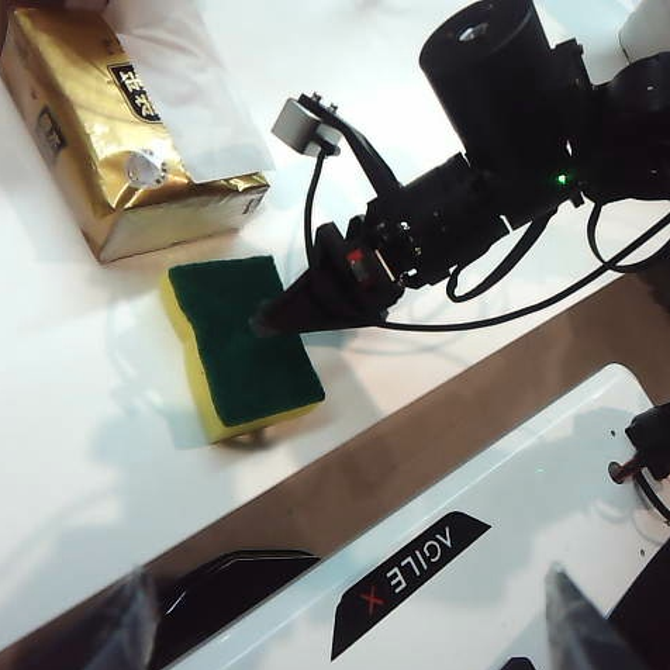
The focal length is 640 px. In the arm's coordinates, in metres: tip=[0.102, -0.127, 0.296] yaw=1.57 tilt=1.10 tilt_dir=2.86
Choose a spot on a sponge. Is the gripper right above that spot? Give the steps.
Sponge: pixel (238, 345)
Going straight down, the gripper lands at: (101, 669)
Error right in the picture: about 0.030 m
Error up in the picture: about 0.173 m
Picture right, in the arm's axes = (cos(yaw), sin(yaw)) = (cos(1.57), sin(1.57)) = (0.001, 1.000)
Picture up, in the arm's axes = (-sin(yaw), cos(yaw)) = (-1.000, 0.001)
Move = error right * picture right + error up * picture up = 0.030 * (0.001, 1.000) + 0.173 * (-1.000, 0.001) = (-0.173, 0.030) m
Target = tip + move = (0.102, -0.127) + (-0.173, 0.030) = (-0.071, -0.097) m
Distance to move = sqrt((-0.173)^2 + 0.030^2) = 0.176 m
Lined up (within 0.02 m)? 0.176 >= 0.02, so no
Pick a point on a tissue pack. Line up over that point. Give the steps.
Tissue pack: pixel (120, 127)
Going straight down, the gripper lands at: (101, 669)
Error right in the picture: about -0.063 m, ignoring height (the point only appears right of the landing spot because of the viewpoint)
Error up in the picture: about 0.263 m
Picture right, in the arm's axes = (cos(yaw), sin(yaw)) = (cos(1.57), sin(1.57)) = (0.001, 1.000)
Picture up, in the arm's axes = (-sin(yaw), cos(yaw)) = (-1.000, 0.001)
Move = error right * picture right + error up * picture up = -0.063 * (0.001, 1.000) + 0.263 * (-1.000, 0.001) = (-0.263, -0.063) m
Target = tip + move = (0.102, -0.127) + (-0.263, -0.063) = (-0.161, -0.190) m
Distance to move = sqrt((-0.263)^2 + (-0.063)^2) = 0.270 m
Lined up already (within 0.02 m)? 0.270 >= 0.02, so no
